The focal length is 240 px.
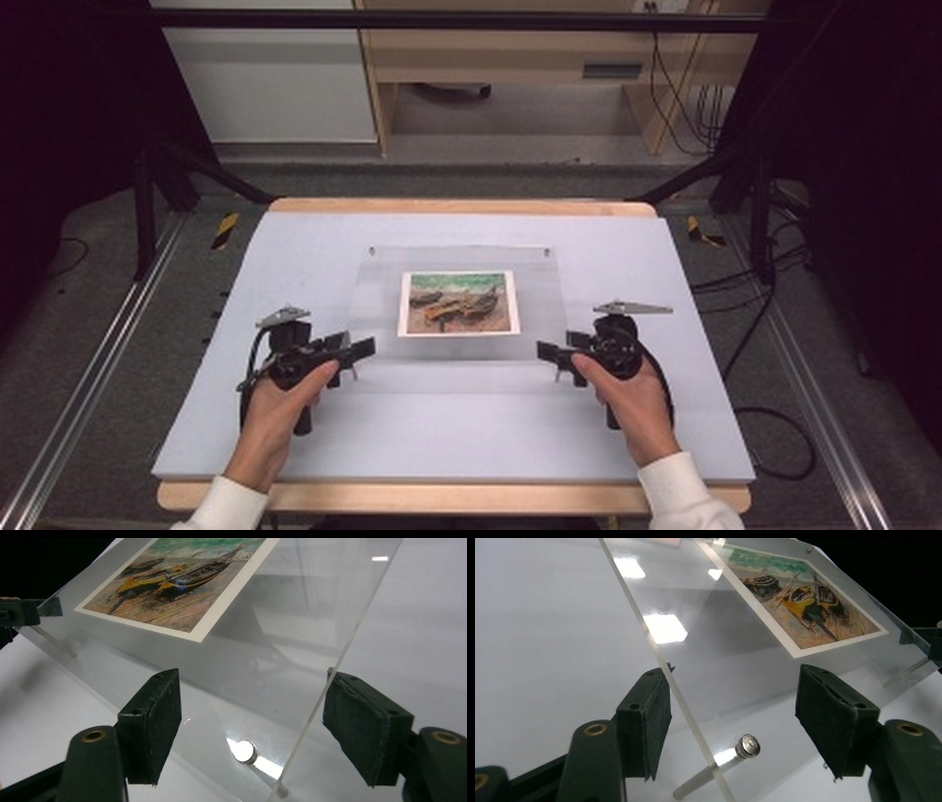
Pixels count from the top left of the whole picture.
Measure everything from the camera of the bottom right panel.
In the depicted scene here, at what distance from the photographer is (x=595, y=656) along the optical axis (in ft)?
0.520

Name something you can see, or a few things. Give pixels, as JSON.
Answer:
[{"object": "corner standoffs", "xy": [747, 746]}]

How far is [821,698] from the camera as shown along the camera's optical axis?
0.261 ft

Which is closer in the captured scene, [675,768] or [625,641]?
[675,768]

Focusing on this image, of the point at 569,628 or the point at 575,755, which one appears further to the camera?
the point at 569,628

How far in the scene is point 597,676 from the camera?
0.496 feet

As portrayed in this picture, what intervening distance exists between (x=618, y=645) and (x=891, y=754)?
0.529 ft

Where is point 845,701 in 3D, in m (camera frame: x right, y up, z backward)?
(0.041, -0.009, -0.070)

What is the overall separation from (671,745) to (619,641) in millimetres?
83

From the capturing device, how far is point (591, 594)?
0.187 m

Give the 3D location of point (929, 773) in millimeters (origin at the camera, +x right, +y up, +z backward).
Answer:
(49, -23, -52)

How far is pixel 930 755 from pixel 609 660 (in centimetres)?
16.0

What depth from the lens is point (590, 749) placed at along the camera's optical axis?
5.7cm

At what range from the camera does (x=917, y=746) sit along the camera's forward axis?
5.9cm

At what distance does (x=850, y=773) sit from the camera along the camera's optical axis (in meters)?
0.069

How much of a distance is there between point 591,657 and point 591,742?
111 mm

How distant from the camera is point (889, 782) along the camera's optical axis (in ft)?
0.199

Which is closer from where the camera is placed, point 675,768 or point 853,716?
point 853,716
